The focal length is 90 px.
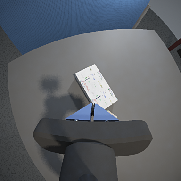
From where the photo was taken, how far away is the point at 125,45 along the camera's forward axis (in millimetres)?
429

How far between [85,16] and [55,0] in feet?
0.83

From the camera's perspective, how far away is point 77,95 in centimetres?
34.3

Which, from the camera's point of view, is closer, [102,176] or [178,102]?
[102,176]

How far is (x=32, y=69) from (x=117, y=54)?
39.3 centimetres

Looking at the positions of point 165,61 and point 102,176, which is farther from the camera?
point 165,61

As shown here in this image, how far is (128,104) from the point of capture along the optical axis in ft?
1.17

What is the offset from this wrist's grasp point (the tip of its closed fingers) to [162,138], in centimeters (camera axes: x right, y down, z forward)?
(37.1, 23.4, 18.5)

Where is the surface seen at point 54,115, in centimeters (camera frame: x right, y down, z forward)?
(-13.5, 9.2, 31.6)

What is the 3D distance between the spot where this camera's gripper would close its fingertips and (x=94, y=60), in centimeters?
28.1

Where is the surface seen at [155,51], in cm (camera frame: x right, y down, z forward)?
(42.1, -26.0, 46.1)

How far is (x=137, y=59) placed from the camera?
0.42 metres

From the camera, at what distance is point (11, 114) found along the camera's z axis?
1.08 metres

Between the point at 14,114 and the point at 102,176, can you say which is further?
the point at 14,114

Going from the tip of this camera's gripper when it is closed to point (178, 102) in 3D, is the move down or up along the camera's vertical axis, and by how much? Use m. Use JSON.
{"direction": "down", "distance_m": 0.052}

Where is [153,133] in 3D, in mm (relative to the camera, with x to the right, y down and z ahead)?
(301, 210, 338)

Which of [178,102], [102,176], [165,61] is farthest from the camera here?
[165,61]

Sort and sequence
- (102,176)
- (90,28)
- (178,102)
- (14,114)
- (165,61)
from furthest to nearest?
1. (90,28)
2. (165,61)
3. (178,102)
4. (14,114)
5. (102,176)

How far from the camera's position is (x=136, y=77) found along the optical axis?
1.286ft

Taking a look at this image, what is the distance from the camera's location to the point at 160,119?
0.36m

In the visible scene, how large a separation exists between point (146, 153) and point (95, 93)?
15.01 inches

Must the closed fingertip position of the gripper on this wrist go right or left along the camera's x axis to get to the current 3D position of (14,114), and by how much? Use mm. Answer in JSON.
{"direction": "left", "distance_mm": 326}

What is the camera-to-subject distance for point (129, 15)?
22.44 inches

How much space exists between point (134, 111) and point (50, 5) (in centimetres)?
69.4

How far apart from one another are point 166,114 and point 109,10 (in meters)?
0.78

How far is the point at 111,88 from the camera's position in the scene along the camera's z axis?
36.4 centimetres

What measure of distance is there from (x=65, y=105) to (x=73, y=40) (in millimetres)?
303
